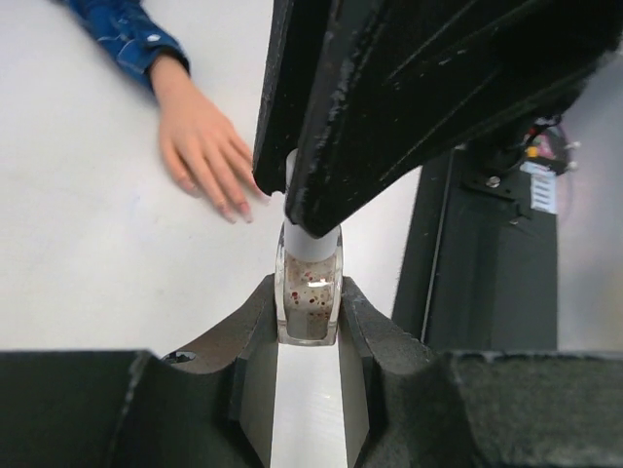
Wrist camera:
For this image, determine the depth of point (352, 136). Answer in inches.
approximately 3.1 in

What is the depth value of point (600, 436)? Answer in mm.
approximately 30 mm

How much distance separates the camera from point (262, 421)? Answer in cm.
approximately 9.0 cm

